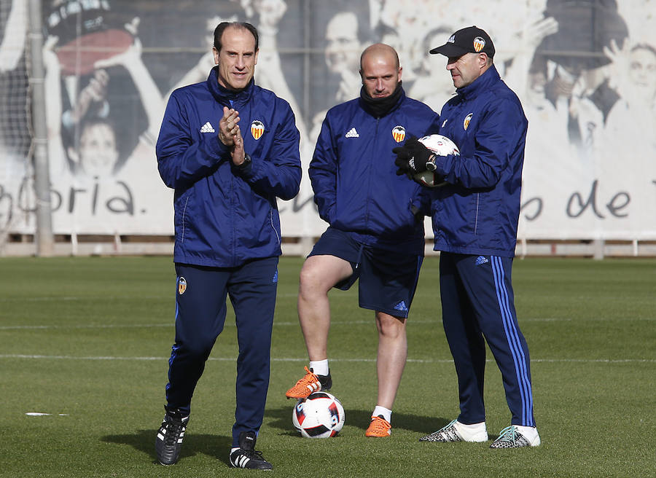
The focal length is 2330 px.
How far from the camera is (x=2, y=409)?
47.7ft

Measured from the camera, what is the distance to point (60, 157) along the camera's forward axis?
195 ft

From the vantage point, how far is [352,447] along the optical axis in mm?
12187

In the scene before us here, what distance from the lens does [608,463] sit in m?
11.2

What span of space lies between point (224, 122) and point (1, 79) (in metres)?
50.1

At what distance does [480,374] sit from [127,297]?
66.9 ft

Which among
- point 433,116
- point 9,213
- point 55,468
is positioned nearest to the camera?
point 55,468

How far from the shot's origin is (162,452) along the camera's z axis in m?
11.1

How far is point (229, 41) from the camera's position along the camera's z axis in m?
10.9

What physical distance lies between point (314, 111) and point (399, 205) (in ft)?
149

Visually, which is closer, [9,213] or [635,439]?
[635,439]

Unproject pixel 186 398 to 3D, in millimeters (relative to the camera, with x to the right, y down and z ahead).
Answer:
(-692, 777, 11375)

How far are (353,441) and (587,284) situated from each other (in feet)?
83.7

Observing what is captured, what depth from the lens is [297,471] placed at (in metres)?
10.9

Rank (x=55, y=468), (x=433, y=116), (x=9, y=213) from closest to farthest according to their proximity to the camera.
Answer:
(x=55, y=468) → (x=433, y=116) → (x=9, y=213)

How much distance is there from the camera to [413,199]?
13.6 meters

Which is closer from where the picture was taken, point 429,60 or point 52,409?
point 52,409

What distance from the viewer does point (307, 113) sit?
5862cm

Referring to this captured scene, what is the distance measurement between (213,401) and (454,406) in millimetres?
1656

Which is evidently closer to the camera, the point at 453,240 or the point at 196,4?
the point at 453,240

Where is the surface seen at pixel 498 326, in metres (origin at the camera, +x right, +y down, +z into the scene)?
(0.89, 0.46, 12.14)

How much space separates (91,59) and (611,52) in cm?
1342

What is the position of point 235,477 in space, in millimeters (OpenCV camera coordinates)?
(-416, 1077, 10516)
